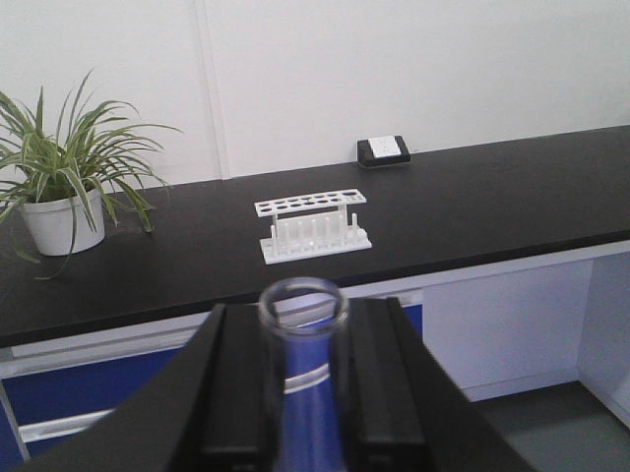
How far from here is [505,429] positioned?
148.2cm

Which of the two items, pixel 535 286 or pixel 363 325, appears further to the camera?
pixel 535 286

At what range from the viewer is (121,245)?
1090 millimetres

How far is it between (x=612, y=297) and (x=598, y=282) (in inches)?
2.38

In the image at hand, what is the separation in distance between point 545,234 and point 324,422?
3.239 ft

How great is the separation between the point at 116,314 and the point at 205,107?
0.78 metres

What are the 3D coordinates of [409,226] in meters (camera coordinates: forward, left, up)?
(1.056, -0.229, -0.024)

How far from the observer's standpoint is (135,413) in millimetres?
74

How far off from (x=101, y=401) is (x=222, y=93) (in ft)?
2.92

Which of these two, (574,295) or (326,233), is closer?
(326,233)

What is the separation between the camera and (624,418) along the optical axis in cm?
146.4

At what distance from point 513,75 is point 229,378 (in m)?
1.72

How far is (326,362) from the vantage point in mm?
98

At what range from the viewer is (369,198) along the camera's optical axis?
123.9 cm

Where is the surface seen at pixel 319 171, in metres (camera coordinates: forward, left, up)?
(1.506, -0.046, 0.137)

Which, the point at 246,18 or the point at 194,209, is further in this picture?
the point at 246,18

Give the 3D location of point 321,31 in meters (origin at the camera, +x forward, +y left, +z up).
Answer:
(1.427, -0.049, 0.539)

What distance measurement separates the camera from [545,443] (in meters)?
1.44

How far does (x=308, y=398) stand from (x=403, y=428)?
3.1 centimetres

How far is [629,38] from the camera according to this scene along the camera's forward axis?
5.264 ft

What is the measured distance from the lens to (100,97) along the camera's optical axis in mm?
1373

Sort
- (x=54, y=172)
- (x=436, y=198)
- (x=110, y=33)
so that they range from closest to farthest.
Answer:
(x=54, y=172), (x=436, y=198), (x=110, y=33)

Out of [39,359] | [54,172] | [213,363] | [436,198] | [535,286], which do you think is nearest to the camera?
[213,363]
